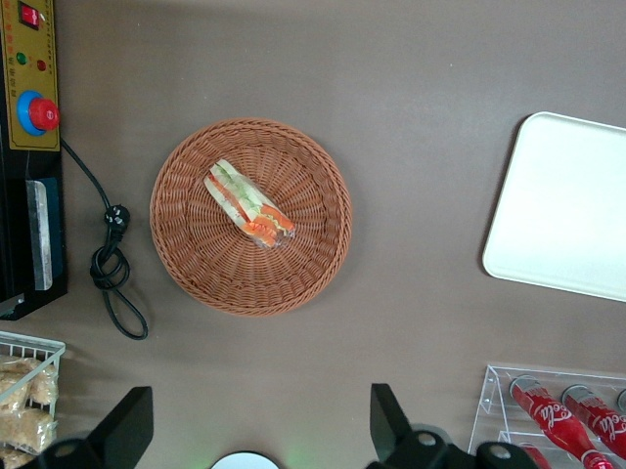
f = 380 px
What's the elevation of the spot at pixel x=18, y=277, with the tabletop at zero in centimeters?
Its height is 11.0 cm.
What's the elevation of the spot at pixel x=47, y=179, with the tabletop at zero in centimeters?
Its height is 4.9 cm.
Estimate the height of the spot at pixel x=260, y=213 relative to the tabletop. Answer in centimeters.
Its height is 9.1 cm.
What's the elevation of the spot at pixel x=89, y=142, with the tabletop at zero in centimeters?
It's 0.0 cm up.
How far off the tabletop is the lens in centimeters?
It's 60.4 cm up.
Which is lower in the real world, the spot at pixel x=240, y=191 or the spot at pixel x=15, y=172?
It's the spot at pixel x=240, y=191.
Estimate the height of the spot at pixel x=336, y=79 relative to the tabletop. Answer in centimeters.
It's 0.0 cm up.
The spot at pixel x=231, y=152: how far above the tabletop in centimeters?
It's 1.8 cm up.
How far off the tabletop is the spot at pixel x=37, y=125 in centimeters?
Its height is 8.1 cm.
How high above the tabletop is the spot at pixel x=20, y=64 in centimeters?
Its height is 10.0 cm.
